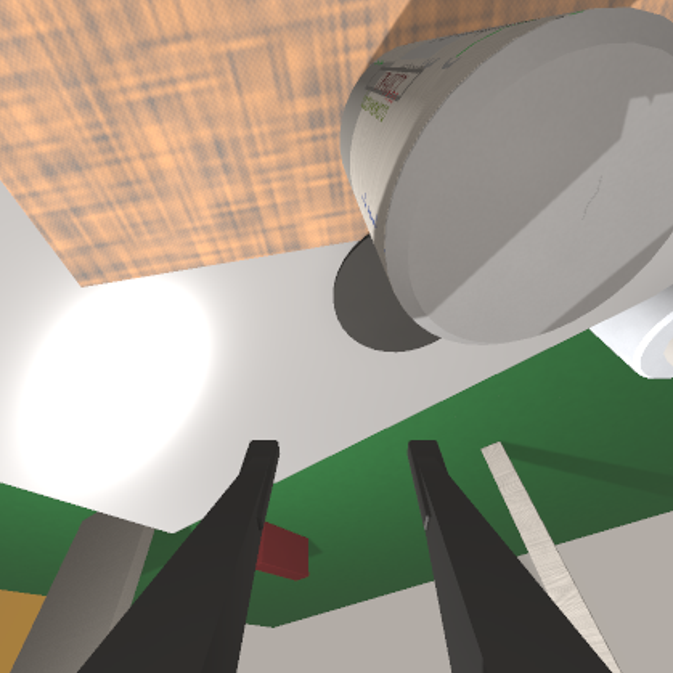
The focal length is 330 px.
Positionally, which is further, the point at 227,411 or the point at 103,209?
the point at 227,411

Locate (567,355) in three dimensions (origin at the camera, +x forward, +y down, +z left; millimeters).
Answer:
(1591, 107, -1140)

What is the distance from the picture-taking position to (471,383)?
0.279m

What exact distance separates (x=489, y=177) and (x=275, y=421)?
265 millimetres

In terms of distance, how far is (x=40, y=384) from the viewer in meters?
0.245

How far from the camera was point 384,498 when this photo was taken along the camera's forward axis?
7.771ft

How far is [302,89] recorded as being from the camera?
15.3 cm

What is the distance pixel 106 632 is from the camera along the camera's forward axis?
1.348m

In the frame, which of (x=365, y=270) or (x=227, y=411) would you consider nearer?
(x=365, y=270)

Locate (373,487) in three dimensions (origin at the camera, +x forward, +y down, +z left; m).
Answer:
(2.250, 1.081, -0.272)

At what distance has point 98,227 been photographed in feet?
0.596

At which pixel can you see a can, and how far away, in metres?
(527, 166), 0.062 metres

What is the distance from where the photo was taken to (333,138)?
0.165m

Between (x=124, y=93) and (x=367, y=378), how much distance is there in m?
0.213

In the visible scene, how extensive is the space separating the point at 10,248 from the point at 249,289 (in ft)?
0.409

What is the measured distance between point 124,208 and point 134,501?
0.327 m

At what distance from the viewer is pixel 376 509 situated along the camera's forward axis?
8.118 feet
